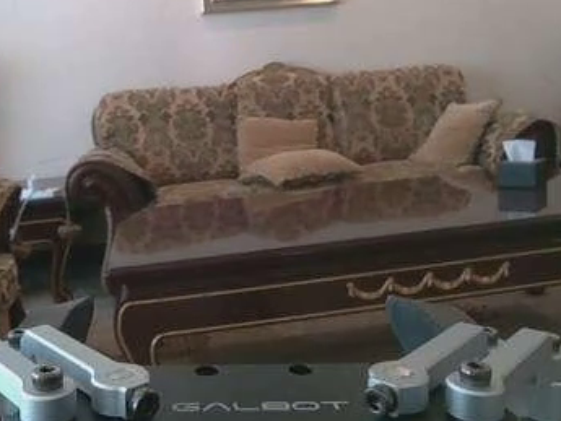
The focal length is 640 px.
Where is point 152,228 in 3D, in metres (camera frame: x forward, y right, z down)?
(2.009, -0.407, 0.057)

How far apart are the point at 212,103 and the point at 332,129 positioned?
68.5 centimetres

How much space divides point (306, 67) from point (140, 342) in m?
2.529

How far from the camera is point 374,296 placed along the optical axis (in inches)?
70.00

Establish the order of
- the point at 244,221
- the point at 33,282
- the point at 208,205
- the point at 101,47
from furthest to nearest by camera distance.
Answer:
the point at 101,47 → the point at 33,282 → the point at 208,205 → the point at 244,221

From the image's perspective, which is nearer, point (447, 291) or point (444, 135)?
point (447, 291)

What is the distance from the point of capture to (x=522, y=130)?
10.196 feet

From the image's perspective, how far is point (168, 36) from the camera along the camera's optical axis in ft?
11.899

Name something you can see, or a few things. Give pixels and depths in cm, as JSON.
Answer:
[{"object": "bench", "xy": [415, 236], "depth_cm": 174.2}, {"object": "tissue box", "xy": [521, 166], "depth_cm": 221.2}]

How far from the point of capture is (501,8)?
4020 millimetres

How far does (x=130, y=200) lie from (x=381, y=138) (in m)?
1.491

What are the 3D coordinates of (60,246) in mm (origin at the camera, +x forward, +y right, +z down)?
(2838, -995, 165)

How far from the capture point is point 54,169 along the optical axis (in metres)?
3.448

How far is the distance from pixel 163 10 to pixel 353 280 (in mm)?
2436

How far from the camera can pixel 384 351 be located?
7.349 feet

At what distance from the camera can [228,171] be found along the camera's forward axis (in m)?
3.442

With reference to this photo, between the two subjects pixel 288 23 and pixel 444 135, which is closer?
pixel 444 135

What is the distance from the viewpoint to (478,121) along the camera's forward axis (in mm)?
3253
